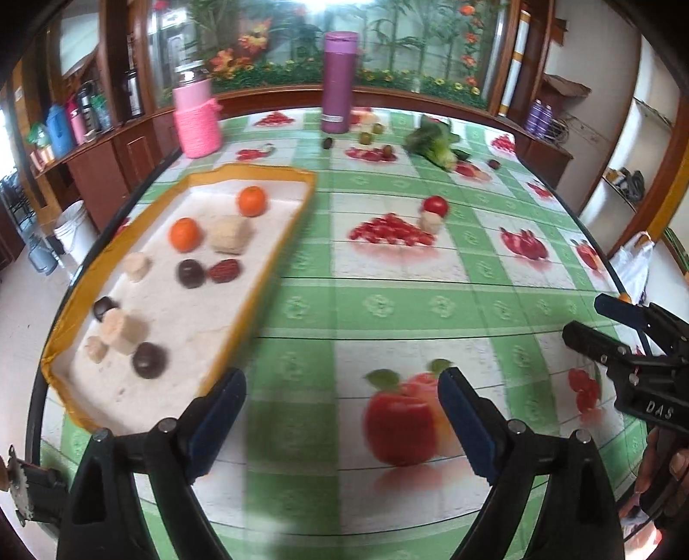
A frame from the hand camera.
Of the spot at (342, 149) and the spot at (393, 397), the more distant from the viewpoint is the spot at (342, 149).
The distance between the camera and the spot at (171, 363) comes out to 0.165 meters.
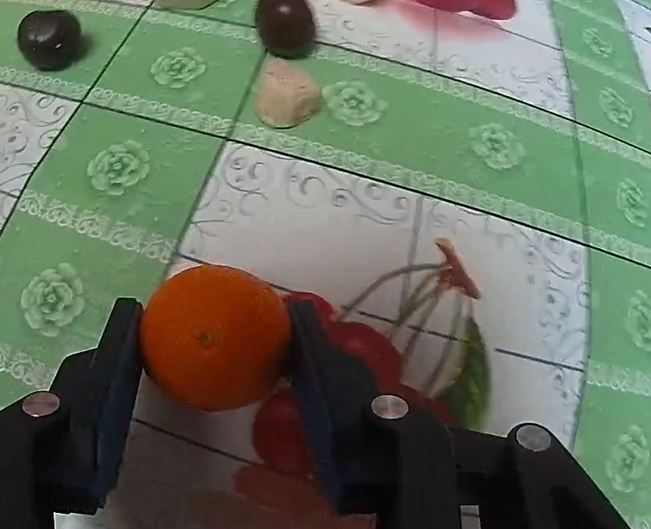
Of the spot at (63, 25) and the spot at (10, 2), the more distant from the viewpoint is the spot at (10, 2).
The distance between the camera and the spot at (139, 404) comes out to 0.123 meters.
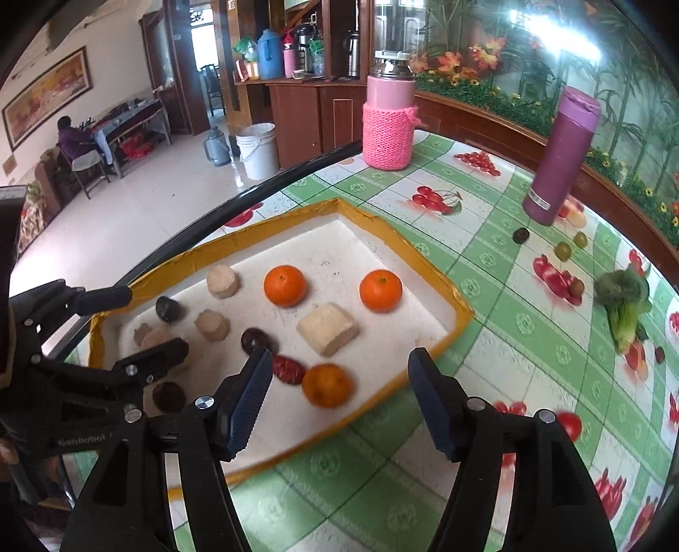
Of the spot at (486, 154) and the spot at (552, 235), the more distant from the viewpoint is the spot at (486, 154).
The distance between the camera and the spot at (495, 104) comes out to 0.759 meters.
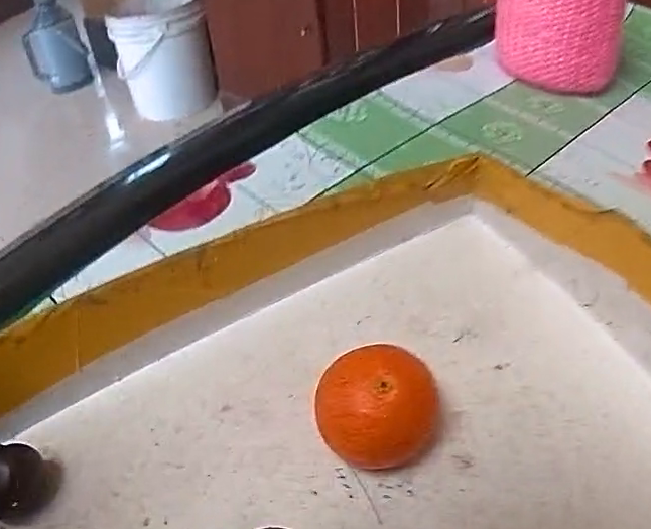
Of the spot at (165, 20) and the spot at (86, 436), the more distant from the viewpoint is the spot at (165, 20).
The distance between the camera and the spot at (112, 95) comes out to 2.074 meters.
